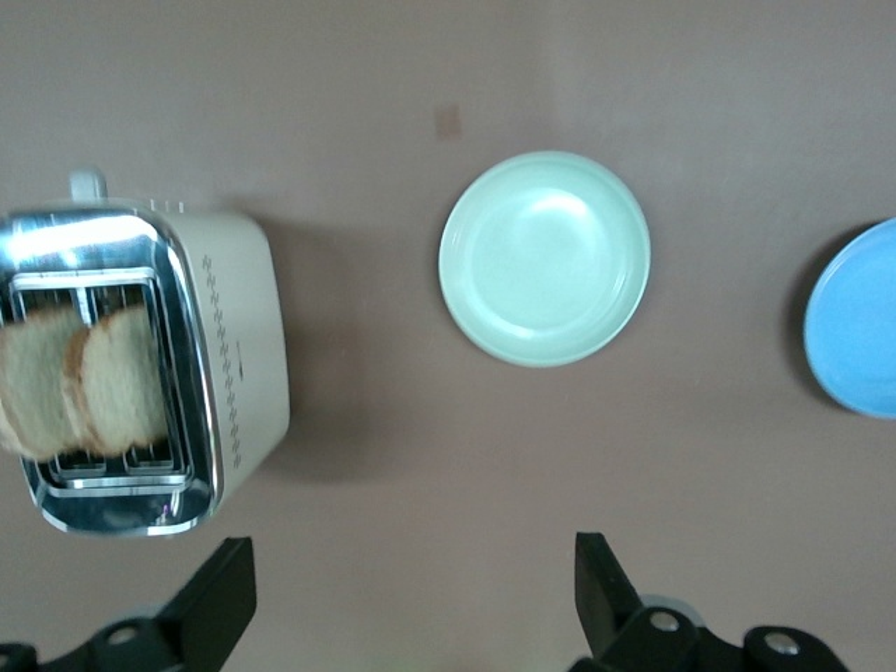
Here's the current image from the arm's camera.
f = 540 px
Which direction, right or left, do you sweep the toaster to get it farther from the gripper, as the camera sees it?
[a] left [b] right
[a] left

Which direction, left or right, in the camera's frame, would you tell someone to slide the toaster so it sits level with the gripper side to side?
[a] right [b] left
[a] right

